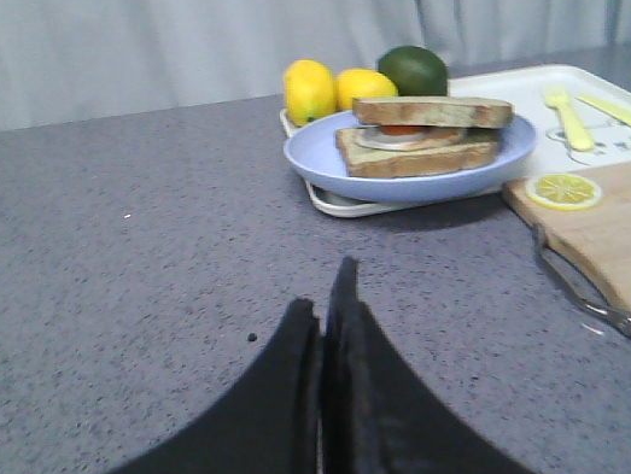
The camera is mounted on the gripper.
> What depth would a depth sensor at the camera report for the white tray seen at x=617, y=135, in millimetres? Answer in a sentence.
The distance between the lens and the white tray seen at x=617, y=135 is 578 mm.
